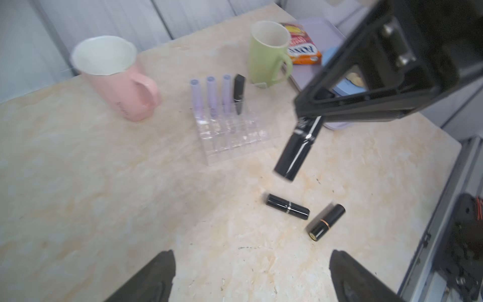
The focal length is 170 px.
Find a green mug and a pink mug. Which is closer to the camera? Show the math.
Green mug: at (266, 55), depth ~ 33.7 cm
Pink mug: at (118, 78), depth ~ 24.2 cm
Comparison: 24.2 < 33.7
Closer to the camera: pink mug
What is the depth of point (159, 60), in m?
0.405
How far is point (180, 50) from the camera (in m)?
0.429
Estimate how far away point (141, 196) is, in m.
0.276
